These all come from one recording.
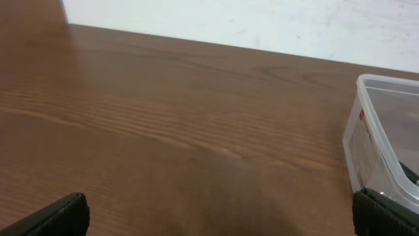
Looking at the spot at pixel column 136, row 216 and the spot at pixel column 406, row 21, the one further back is the spot at pixel column 406, row 21.
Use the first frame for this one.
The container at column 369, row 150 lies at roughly 24.1 cm from the camera.
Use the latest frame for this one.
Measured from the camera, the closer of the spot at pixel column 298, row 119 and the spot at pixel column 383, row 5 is the spot at pixel column 298, row 119.
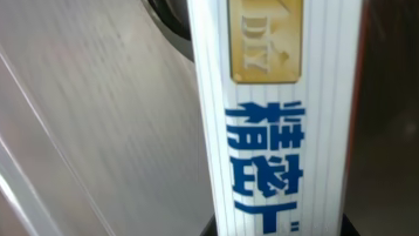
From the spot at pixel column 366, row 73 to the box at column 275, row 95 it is 12.1 cm.
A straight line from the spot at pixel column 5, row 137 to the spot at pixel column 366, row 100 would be 20.1 cm long.
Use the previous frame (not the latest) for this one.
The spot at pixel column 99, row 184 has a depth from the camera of 30.0 cm.
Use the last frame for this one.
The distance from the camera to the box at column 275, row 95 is 5.4 cm.
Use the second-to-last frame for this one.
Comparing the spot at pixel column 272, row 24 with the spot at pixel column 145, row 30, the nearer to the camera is the spot at pixel column 272, row 24.
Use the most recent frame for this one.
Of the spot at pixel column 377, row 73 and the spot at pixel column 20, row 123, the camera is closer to the spot at pixel column 377, row 73.
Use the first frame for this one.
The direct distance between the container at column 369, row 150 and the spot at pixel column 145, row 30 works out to 57.0 cm.
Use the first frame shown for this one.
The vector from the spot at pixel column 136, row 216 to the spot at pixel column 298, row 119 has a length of 26.5 cm.
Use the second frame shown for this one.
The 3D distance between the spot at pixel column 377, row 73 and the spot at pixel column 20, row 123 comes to 19.4 cm.
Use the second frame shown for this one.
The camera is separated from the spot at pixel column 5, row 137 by 23.8 cm.
